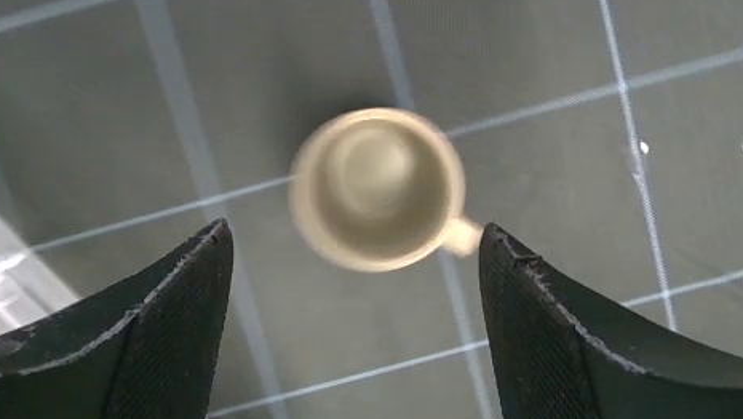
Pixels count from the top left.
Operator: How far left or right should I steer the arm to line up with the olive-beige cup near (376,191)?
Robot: 0.8 centimeters to the right
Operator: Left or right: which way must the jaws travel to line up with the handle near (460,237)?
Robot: right
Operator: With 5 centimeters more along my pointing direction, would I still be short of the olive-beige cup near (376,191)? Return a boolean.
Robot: true
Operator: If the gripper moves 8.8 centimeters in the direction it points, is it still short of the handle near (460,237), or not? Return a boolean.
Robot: false
